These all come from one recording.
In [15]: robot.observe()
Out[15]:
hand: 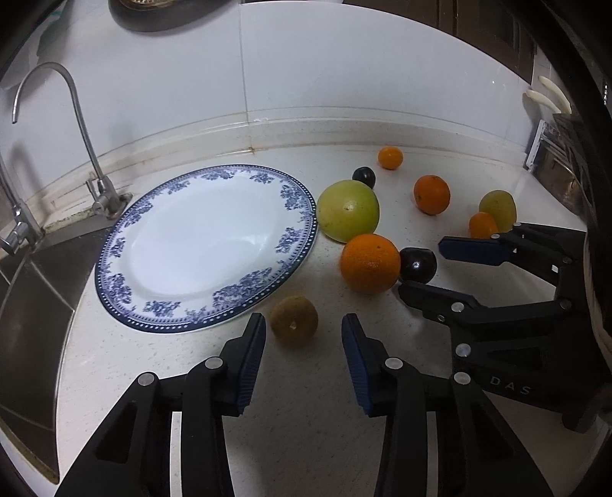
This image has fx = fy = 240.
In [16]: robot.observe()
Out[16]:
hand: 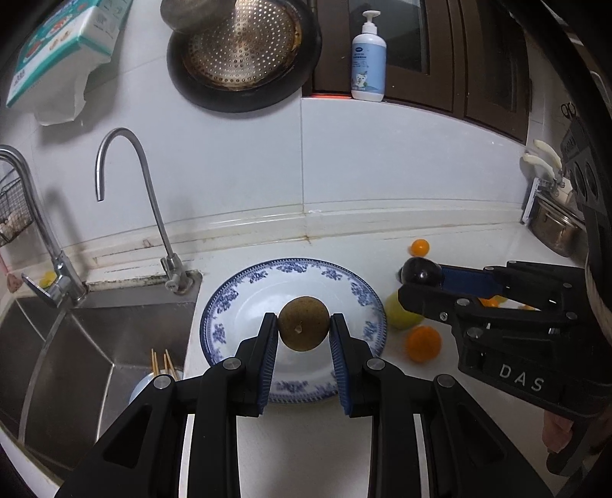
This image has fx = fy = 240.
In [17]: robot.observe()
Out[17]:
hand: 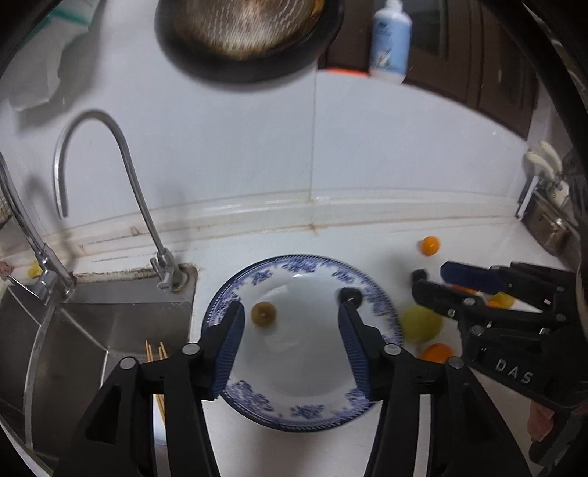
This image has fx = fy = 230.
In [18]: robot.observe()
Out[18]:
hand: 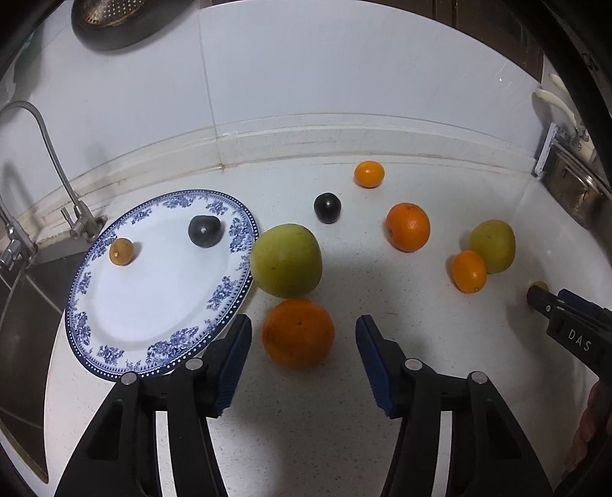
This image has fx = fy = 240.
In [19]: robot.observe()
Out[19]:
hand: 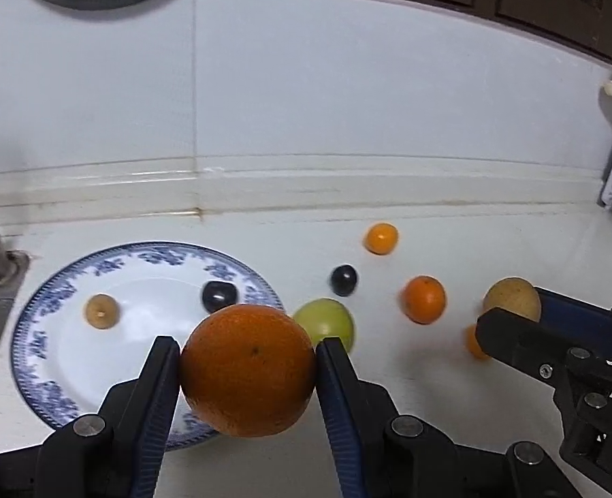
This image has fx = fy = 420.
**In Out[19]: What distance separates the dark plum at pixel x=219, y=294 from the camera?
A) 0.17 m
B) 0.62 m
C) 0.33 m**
C) 0.33 m

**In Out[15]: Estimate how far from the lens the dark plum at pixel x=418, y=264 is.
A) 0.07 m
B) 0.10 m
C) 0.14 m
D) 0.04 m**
C) 0.14 m

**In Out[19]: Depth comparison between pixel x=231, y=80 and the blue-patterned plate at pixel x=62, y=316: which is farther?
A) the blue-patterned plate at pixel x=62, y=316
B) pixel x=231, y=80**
B) pixel x=231, y=80

